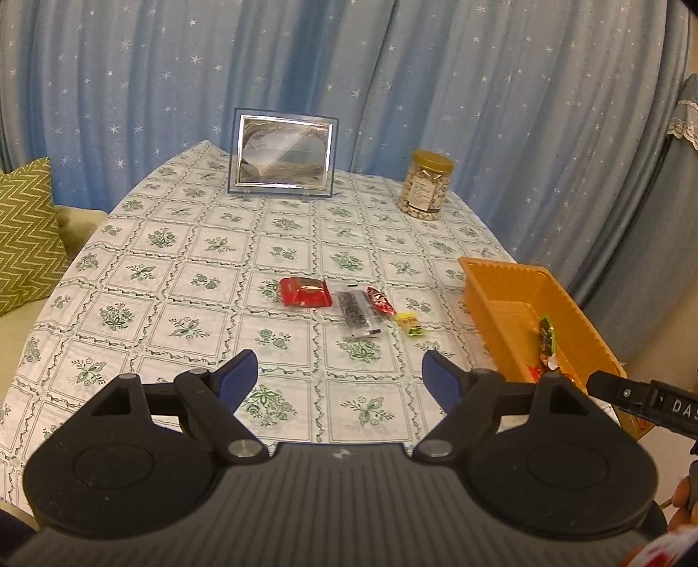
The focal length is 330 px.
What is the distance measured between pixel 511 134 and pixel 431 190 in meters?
0.529

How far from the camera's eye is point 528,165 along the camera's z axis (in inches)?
37.03

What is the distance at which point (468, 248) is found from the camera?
2.136ft

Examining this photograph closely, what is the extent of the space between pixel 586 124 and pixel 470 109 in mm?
551

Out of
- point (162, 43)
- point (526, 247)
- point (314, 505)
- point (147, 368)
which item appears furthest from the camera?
point (526, 247)

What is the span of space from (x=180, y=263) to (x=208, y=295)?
83 mm

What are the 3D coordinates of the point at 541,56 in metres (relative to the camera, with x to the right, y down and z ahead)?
(0.652, -0.713, 0.726)

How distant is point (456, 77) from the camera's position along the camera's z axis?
0.757 metres

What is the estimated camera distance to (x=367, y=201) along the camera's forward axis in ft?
2.423

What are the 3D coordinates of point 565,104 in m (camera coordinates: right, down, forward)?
(0.728, -0.554, 0.756)

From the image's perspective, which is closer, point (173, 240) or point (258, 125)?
point (173, 240)

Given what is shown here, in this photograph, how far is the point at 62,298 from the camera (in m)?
0.321

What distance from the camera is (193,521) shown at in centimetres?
3.8

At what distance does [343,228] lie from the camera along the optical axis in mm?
605

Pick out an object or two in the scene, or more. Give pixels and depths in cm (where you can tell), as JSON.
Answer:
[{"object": "green zigzag-patterned cushion", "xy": [26, 231]}, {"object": "gold lid", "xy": [433, 161], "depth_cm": 65.9}, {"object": "round table", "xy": [183, 279], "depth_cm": 41.0}]

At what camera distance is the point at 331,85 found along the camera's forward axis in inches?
29.01

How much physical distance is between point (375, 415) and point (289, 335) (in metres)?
0.137

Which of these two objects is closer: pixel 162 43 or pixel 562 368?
pixel 562 368
